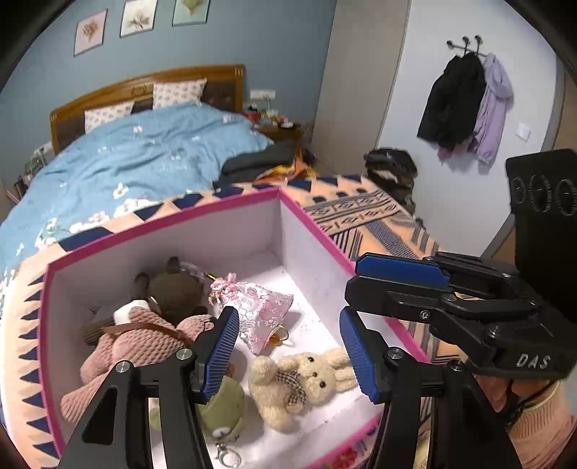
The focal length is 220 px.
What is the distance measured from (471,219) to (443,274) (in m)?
1.423

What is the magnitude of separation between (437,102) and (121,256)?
148.6 cm

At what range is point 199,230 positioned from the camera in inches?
8.87

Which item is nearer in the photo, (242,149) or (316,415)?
(316,415)

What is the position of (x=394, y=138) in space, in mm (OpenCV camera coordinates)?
(782, -878, 1377)

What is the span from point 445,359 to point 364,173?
5.898ft

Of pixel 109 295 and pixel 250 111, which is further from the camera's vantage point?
pixel 250 111

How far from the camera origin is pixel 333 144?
6.401 feet

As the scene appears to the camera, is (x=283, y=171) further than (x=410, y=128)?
No

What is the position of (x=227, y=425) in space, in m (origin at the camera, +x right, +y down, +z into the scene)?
(-0.050, 0.134, 0.132)

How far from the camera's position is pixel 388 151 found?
128.2cm

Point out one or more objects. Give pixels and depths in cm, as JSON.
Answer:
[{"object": "green plush keychain", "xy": [224, 411], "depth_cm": 13.4}, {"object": "pink brocade pouch", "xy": [260, 310], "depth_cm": 21.9}, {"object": "pink-rimmed white box", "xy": [310, 220], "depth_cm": 21.8}, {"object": "cream plush bunny", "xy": [299, 379], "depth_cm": 18.2}]

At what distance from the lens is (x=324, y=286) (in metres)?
0.233

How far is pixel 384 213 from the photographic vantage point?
0.447 meters

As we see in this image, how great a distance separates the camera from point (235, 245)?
273 millimetres

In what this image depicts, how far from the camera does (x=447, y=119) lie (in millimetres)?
823

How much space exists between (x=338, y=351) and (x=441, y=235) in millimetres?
1494

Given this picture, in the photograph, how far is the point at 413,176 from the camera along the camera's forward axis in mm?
1329
